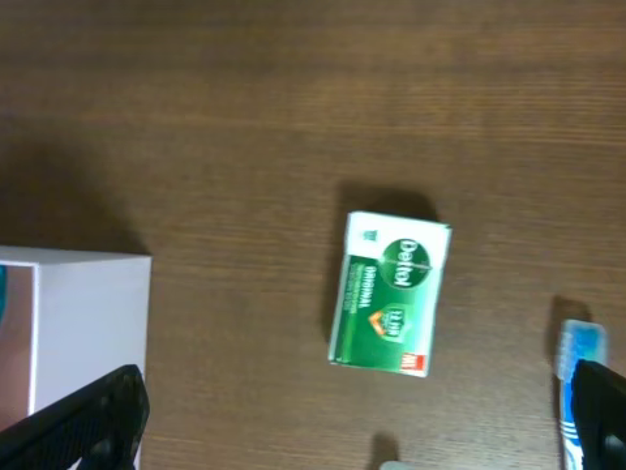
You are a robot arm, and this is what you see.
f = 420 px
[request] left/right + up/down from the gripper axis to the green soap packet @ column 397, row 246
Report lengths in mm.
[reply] right: 26 millimetres, down: 33 millimetres
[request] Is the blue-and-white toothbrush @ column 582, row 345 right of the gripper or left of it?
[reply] right
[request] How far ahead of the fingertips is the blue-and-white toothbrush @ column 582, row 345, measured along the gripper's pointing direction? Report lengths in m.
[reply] 0.124 metres
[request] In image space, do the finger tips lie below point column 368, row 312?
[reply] yes
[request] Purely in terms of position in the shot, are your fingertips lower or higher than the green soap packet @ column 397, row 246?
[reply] lower
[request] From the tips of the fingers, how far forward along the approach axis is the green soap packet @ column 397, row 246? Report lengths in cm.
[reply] 14.0 centimetres
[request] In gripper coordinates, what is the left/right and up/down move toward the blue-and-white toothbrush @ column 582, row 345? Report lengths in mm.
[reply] right: 135 millimetres, down: 89 millimetres
